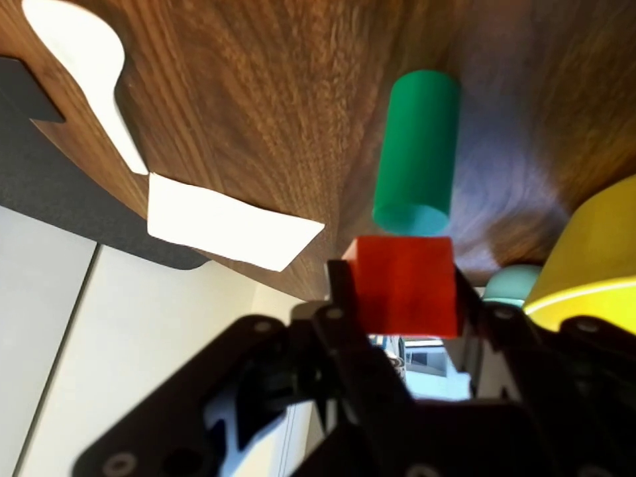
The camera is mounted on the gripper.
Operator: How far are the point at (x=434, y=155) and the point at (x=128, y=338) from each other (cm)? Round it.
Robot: 147 centimetres.
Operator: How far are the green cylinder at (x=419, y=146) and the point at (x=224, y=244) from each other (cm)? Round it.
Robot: 26 centimetres.
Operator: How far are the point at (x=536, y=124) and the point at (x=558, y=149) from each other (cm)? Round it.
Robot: 2 centimetres.
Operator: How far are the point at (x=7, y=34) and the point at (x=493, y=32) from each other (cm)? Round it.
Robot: 21 centimetres.
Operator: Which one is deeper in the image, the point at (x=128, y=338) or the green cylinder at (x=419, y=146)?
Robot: The point at (x=128, y=338).
